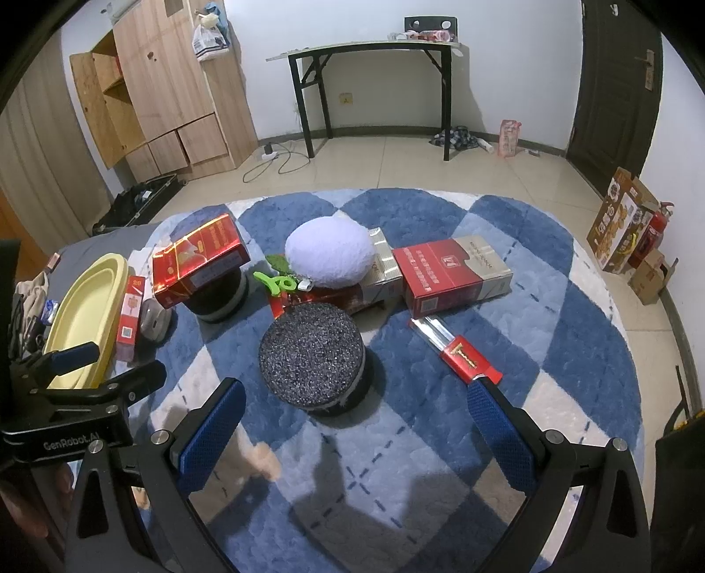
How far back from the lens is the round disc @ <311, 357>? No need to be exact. 17 centimetres
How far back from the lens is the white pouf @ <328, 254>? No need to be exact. 18 centimetres
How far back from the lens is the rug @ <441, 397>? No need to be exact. 19 centimetres
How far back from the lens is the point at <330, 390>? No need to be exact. 15 centimetres
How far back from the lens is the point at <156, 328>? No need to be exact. 25 centimetres
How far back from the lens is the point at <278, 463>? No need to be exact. 17 centimetres
